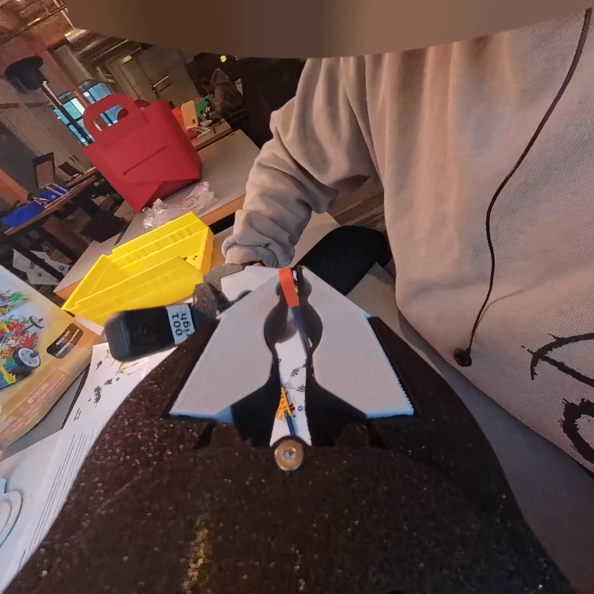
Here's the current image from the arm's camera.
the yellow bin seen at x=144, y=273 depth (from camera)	49.0 centimetres
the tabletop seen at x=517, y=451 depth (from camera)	20.9 centimetres
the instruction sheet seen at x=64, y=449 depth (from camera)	38.8 centimetres
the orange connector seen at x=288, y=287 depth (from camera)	12.0 centimetres
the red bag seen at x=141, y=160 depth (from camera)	90.3 centimetres
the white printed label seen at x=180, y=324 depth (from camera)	26.0 centimetres
